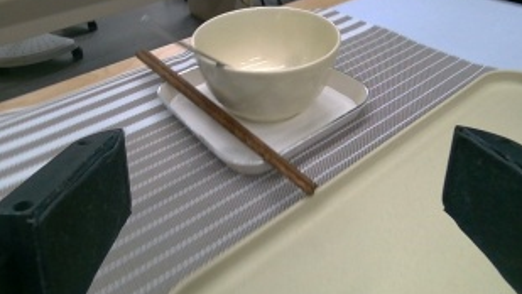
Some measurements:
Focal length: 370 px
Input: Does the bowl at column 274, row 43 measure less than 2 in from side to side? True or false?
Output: False
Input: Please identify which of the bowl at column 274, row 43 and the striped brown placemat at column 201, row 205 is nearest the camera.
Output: striped brown placemat
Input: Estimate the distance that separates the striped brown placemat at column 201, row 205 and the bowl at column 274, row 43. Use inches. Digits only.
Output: 6.9
